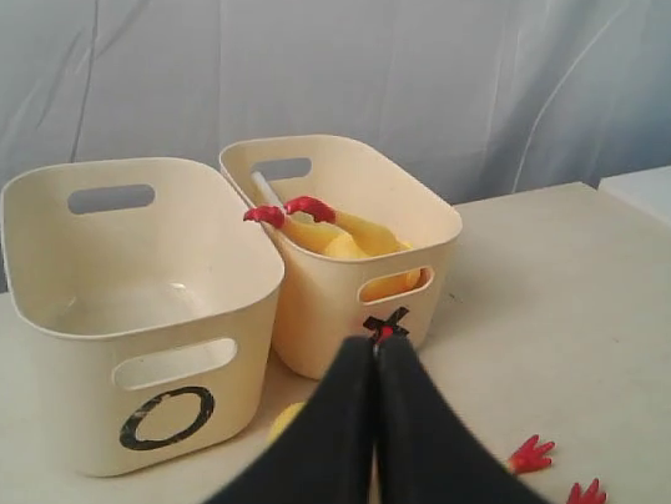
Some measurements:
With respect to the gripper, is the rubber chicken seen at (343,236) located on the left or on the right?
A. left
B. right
A
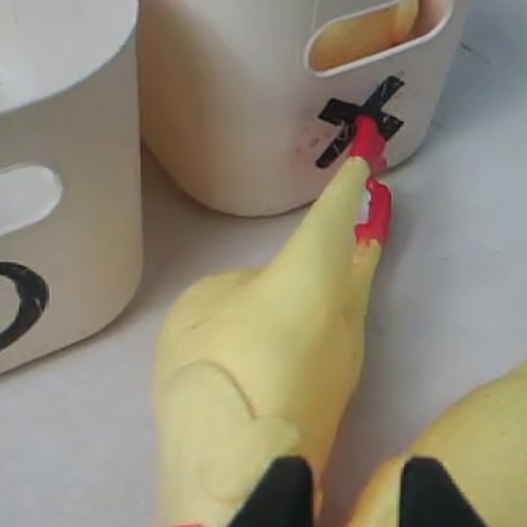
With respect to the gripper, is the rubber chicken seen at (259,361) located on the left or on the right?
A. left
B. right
A
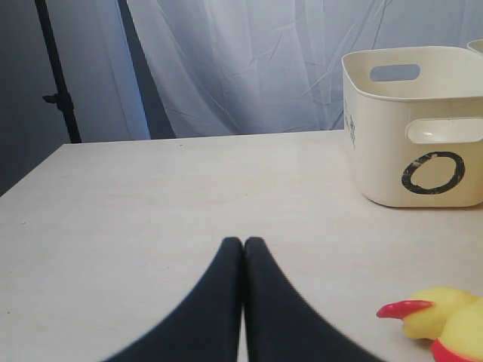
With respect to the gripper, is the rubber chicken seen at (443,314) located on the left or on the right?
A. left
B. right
B
